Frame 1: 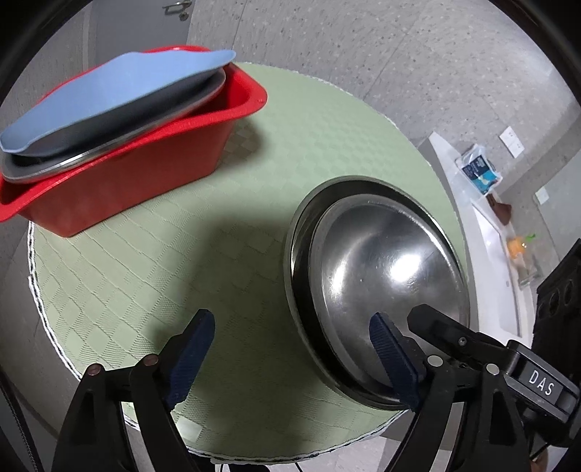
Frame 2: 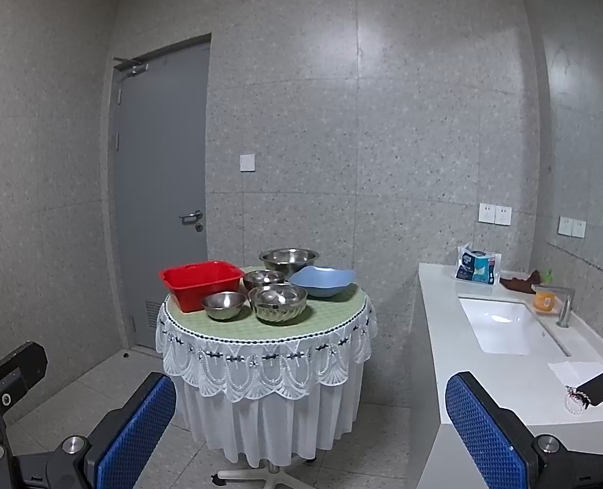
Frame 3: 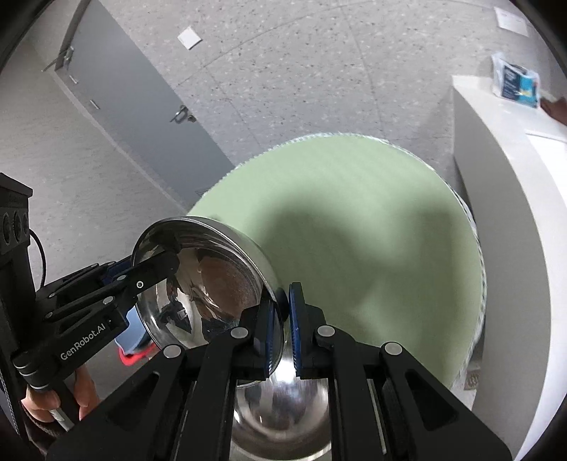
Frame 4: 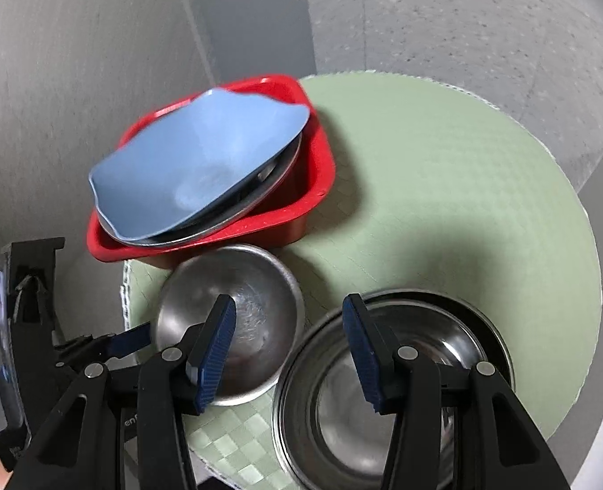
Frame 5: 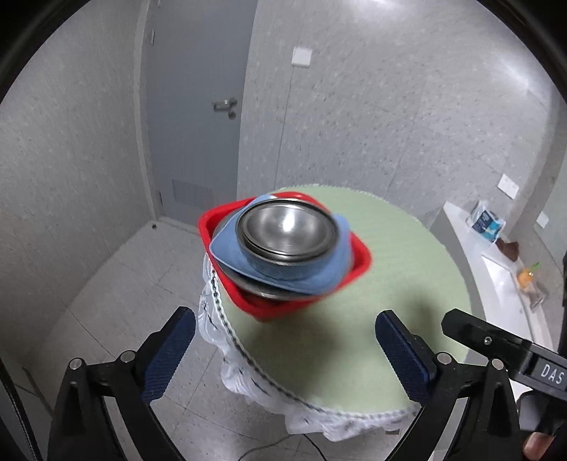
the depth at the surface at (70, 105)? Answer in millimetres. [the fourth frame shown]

The surface at (70, 105) sits about 957 millimeters away.

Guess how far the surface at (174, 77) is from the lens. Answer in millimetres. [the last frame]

Looks like 1125 millimeters.

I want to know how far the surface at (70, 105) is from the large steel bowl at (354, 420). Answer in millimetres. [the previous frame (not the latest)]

~1738 millimeters

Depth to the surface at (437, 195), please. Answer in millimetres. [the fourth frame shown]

I'd estimate 289 millimeters.

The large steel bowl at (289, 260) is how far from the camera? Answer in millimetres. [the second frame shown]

I'd say 1450 millimeters.

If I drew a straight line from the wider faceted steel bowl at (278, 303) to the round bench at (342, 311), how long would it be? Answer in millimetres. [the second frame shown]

My estimate is 232 millimeters.

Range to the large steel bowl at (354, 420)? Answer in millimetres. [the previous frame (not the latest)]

About 172 millimeters from the camera.

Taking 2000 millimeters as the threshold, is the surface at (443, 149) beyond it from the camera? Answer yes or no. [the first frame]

No.

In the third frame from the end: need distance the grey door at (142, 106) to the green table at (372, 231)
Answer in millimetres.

Roughly 1823 millimeters in a straight line.

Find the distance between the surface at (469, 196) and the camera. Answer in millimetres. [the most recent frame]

Estimated at 1046 millimeters.

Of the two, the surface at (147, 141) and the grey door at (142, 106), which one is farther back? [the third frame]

The surface at (147, 141) is the farther one.

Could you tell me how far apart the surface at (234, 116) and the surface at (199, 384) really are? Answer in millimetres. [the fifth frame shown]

1777 millimeters or so.

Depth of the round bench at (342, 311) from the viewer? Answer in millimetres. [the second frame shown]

Around 1060 millimeters.

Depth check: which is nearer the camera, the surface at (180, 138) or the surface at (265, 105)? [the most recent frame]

It looks like the surface at (265, 105) is nearer.

